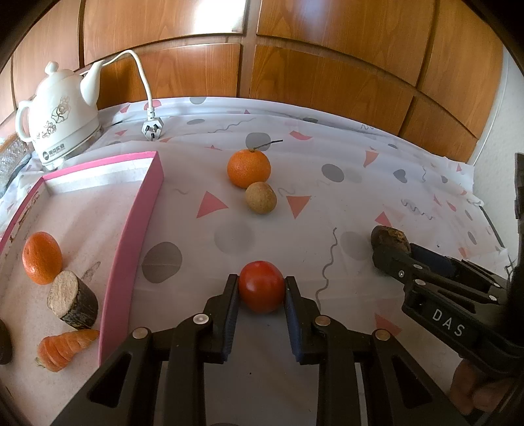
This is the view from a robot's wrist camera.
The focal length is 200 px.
1. Assuming they are the same real size, which would fill less of this camera's frame, the small yellowish kiwi-like fruit at 261,199 or the red tomato-like fruit at 261,283?
The small yellowish kiwi-like fruit.
2. If the camera were focused on the red tomato-like fruit at 261,283, would switching to the small yellowish kiwi-like fruit at 261,199 mean focusing nearer?
No.
